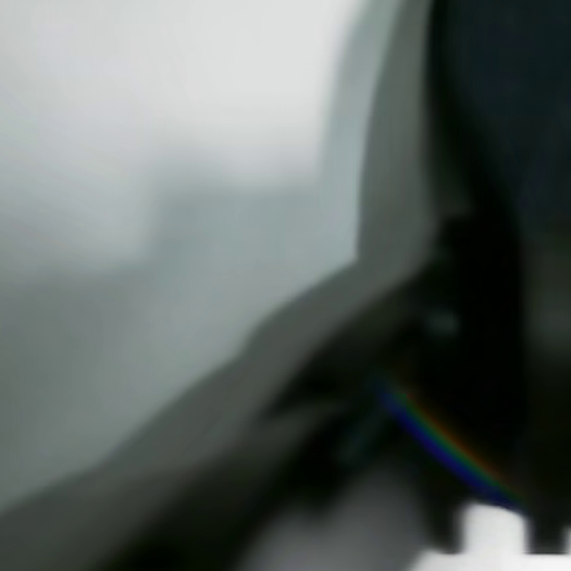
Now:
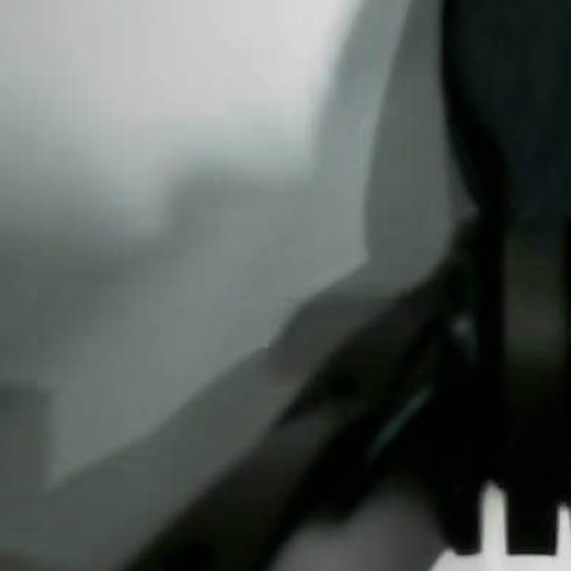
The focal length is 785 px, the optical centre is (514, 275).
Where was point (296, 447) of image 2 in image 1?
on the gripper
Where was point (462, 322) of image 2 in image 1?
on the gripper
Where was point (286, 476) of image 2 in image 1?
on the gripper
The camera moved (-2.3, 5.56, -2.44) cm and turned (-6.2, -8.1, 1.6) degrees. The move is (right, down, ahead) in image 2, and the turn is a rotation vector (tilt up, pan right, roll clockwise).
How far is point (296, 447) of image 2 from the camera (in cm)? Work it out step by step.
Match in image 1: it moves with the camera, so can't triangulate
Depth ≈ 7.3 cm
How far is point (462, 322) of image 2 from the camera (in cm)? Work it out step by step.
Match in image 1: it moves with the camera, so can't triangulate
Depth ≈ 9.4 cm
